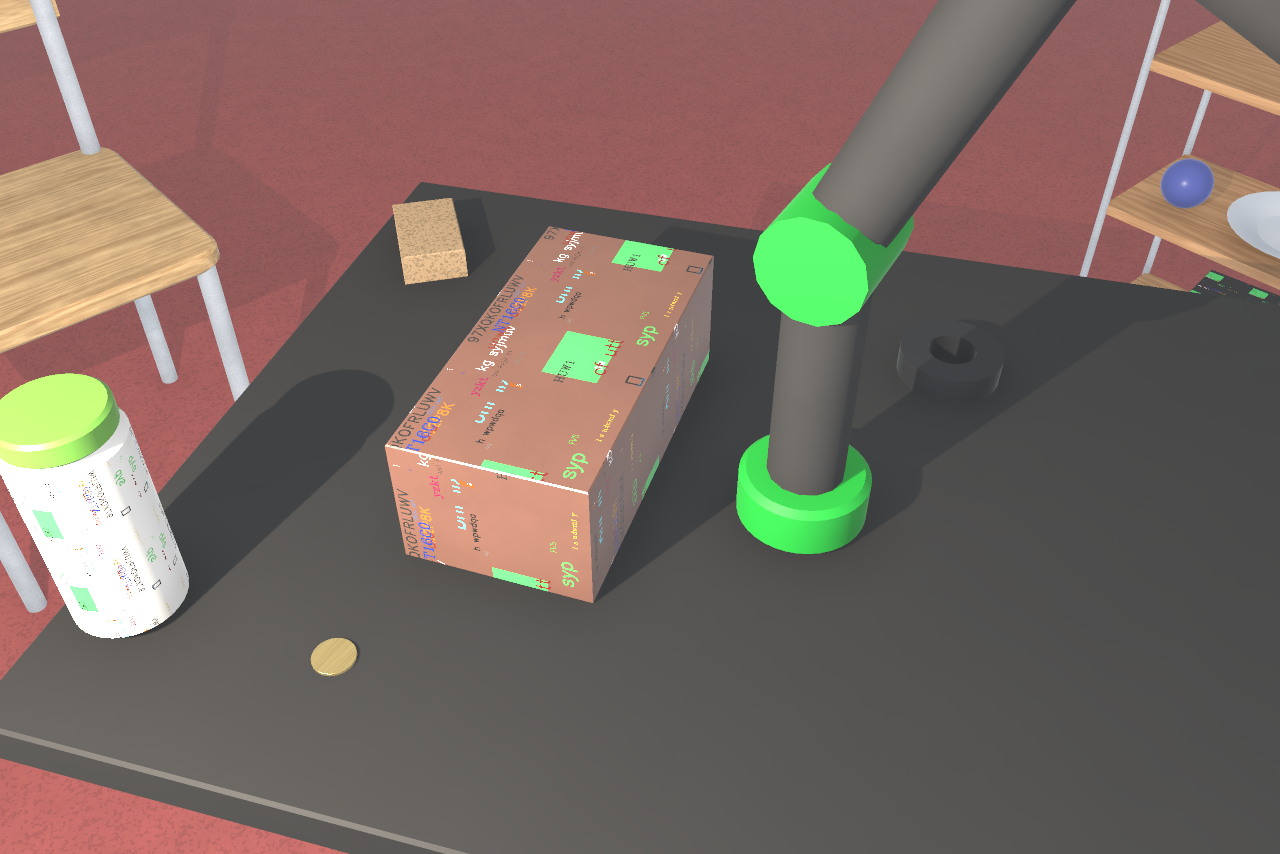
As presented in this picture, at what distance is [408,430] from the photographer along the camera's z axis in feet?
2.03

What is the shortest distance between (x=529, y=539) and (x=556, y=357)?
111mm

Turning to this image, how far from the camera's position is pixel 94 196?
1.71 metres

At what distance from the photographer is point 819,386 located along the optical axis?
0.60 metres

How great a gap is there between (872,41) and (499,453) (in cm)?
296.3

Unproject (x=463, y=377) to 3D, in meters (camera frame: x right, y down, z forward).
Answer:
(-0.100, -0.028, 0.654)

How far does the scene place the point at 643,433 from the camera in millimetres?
668

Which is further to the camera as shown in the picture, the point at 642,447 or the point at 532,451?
the point at 642,447

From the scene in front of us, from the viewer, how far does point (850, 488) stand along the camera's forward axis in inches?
25.92

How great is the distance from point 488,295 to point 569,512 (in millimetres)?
313

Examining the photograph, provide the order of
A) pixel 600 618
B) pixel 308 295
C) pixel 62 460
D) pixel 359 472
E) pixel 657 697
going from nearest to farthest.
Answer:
pixel 62 460 < pixel 657 697 < pixel 600 618 < pixel 359 472 < pixel 308 295

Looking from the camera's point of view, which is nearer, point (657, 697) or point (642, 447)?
point (657, 697)

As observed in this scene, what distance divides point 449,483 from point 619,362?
123 millimetres

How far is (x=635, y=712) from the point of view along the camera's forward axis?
586 mm

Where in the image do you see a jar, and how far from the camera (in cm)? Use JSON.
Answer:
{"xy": [90, 504], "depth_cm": 55.5}

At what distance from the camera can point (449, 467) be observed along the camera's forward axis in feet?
1.99

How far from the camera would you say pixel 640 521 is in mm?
687

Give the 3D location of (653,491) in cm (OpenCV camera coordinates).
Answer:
(0.8, 3.9, 70.7)
